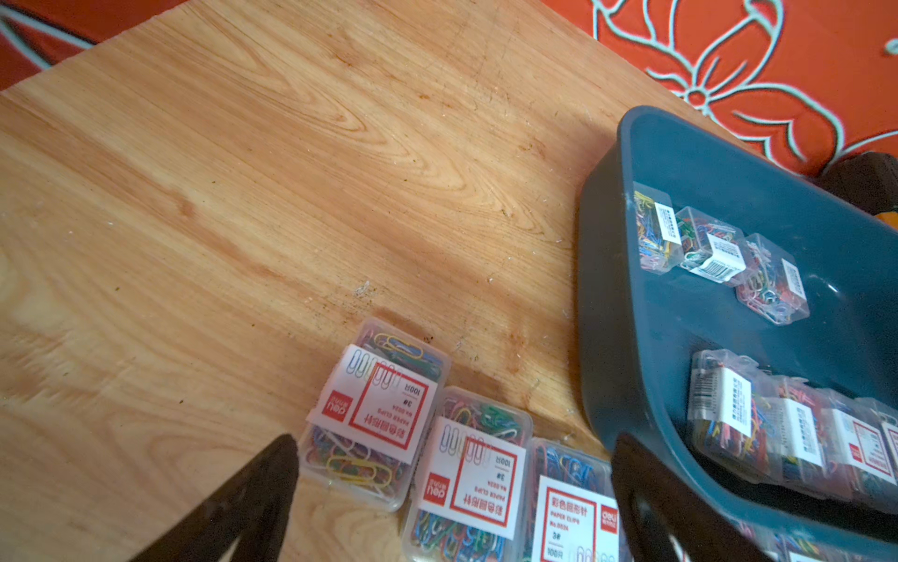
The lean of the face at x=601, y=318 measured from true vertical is 12 degrees.
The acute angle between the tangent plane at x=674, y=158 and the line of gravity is 10 degrees.
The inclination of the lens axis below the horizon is 61 degrees.
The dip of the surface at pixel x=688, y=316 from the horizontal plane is 1 degree.
